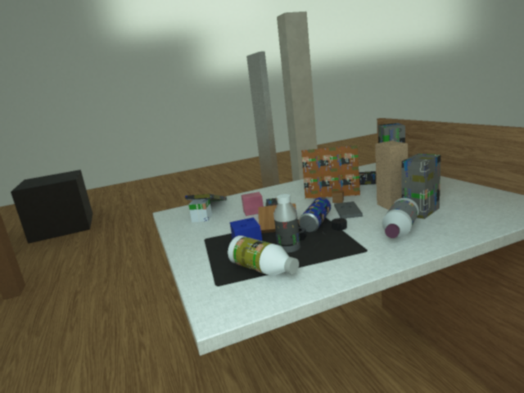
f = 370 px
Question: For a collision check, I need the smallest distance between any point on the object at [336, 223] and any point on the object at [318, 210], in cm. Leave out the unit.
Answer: 2

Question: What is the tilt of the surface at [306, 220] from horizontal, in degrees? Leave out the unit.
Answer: 89

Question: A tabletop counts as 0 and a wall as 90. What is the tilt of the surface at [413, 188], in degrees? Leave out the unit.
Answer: 90

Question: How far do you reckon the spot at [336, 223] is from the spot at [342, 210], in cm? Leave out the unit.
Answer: 12

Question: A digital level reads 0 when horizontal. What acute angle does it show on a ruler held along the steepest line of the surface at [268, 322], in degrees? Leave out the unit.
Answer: 90

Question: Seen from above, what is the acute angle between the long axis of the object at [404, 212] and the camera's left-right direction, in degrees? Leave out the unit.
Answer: 58

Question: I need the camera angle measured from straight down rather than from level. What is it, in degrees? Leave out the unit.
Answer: 73

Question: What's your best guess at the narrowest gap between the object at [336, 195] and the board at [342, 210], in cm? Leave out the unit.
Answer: 2

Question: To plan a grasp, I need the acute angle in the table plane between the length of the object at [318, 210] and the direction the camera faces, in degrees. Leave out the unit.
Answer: 26

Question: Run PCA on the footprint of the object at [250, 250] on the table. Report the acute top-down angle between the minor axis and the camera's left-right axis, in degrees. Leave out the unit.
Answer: 46

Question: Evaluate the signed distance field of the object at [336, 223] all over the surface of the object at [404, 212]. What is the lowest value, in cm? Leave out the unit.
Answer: 9

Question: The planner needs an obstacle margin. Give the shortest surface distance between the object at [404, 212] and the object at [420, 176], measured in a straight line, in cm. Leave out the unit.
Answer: 3

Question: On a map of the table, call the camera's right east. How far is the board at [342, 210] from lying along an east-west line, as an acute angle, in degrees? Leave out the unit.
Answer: 89

